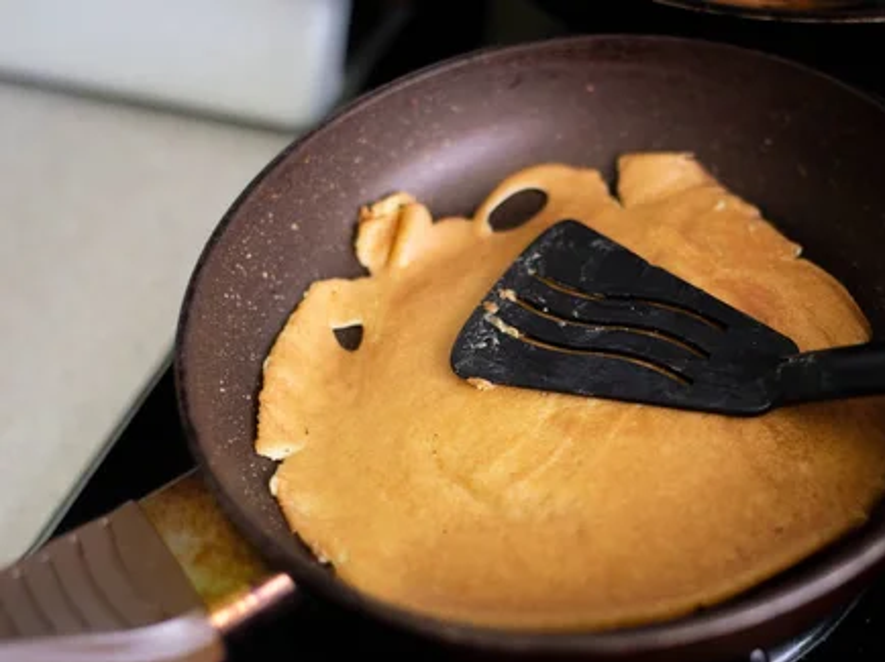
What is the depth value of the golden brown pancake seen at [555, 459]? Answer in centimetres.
The camera is separated from the golden brown pancake seen at [555, 459] by 57.0 centimetres.
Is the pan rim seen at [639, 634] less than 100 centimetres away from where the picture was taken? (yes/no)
yes
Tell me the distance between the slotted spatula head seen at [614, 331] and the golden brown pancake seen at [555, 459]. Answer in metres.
Measured point to point, the slotted spatula head seen at [614, 331] and the golden brown pancake seen at [555, 459] are 0.049 metres apart.
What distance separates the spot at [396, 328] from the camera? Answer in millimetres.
Measured from the camera, the spot at [396, 328] is 615 millimetres away.
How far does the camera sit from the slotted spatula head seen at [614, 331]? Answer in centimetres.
The camera is separated from the slotted spatula head seen at [614, 331] by 58.9 centimetres.
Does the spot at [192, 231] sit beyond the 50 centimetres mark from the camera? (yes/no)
yes
